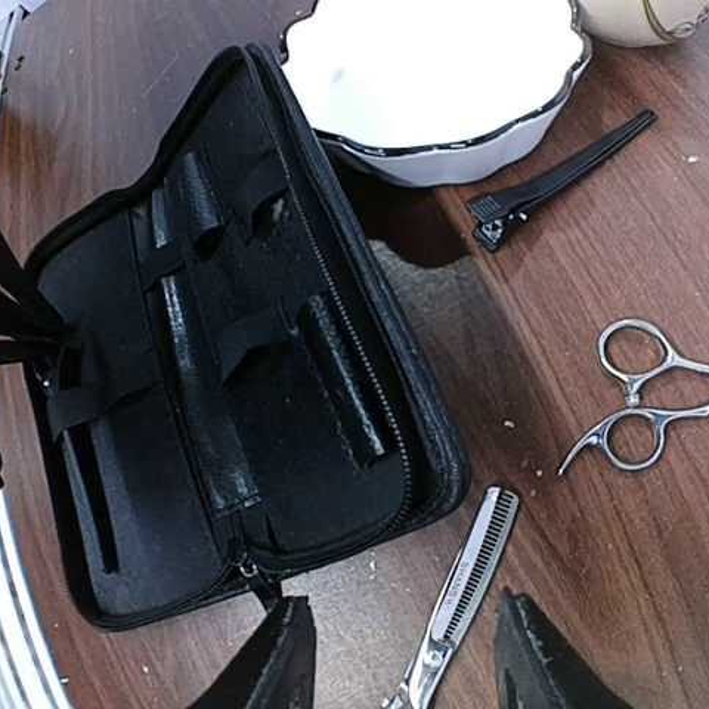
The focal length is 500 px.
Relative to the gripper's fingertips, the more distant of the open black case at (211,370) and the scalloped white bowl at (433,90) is the scalloped white bowl.
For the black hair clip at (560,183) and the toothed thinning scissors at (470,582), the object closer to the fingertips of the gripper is the toothed thinning scissors.
